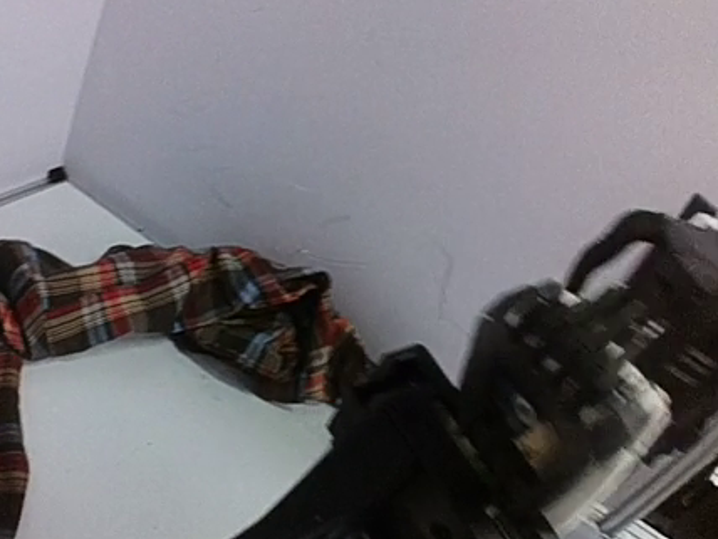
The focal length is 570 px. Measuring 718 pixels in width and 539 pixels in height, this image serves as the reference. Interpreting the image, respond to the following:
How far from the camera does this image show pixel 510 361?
4.20 inches

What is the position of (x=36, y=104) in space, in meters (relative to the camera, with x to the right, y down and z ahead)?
(-0.472, -0.251, 0.729)

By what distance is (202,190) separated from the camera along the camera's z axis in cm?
79.7

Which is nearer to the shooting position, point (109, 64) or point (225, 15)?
point (225, 15)

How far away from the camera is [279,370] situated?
2.221 feet

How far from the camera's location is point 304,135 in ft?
2.350

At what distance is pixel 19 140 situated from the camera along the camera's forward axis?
0.735 meters

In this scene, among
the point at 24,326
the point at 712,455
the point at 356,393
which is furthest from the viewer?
the point at 712,455

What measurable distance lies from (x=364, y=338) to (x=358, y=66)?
1.194 ft

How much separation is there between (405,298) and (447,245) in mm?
94

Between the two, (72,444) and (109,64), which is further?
(109,64)

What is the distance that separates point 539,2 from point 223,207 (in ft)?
1.636

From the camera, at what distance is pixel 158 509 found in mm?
491

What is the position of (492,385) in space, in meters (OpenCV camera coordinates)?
(0.029, 0.025, 0.119)

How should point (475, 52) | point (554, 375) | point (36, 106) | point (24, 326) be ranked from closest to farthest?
point (554, 375), point (24, 326), point (475, 52), point (36, 106)

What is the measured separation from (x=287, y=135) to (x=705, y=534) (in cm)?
149.7

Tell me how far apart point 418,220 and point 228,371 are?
30.0 cm

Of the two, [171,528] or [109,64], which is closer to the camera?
[171,528]

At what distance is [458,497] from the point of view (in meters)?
0.147

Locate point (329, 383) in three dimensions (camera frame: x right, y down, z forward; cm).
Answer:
(-3.6, 14.4, 71.2)

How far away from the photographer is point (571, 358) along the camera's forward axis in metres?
0.091

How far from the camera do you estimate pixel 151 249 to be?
2.171ft

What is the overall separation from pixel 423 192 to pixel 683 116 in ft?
1.063
